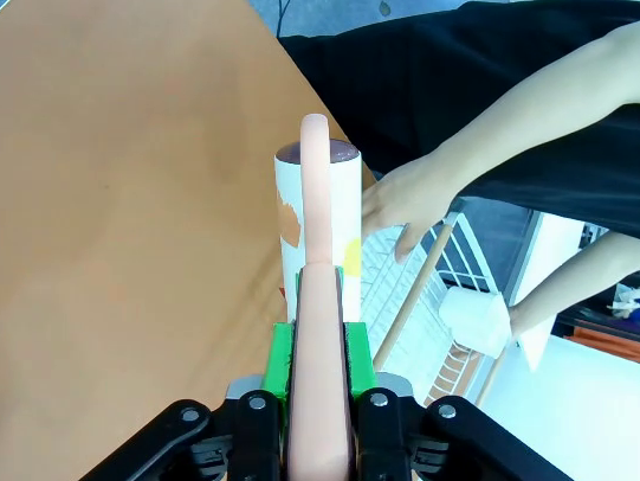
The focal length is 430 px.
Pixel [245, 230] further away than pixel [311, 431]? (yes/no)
Yes.
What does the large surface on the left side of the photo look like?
It is a plain, flat, light brown surface, like a tabletop.
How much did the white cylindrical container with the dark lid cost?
The photo doesn't show what the container cost, so I can't tell.
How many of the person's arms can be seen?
Two of the person's arms can be seen.
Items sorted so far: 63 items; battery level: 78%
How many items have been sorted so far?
63 items
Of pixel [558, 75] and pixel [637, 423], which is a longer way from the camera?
Pixel [637, 423].
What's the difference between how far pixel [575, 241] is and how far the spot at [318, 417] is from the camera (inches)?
56.7 in.
